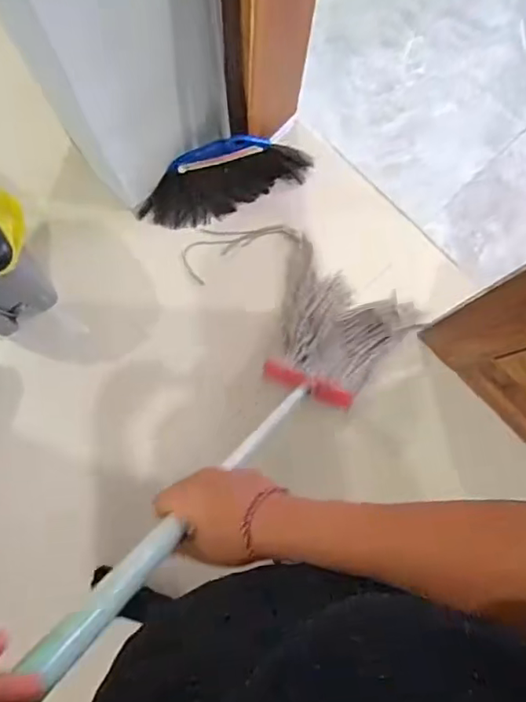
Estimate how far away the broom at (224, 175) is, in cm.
121.1
